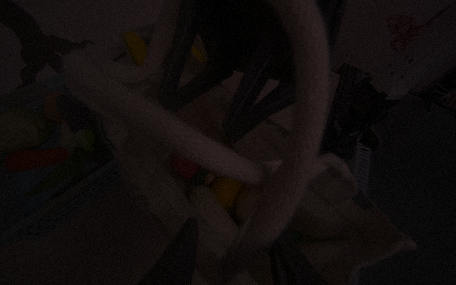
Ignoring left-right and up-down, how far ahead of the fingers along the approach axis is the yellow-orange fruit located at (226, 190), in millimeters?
161 millimetres.
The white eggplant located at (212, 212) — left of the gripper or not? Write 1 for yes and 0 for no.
1
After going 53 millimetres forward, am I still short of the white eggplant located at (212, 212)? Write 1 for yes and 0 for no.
1
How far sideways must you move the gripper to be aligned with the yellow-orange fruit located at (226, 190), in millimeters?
4 millimetres to the left.
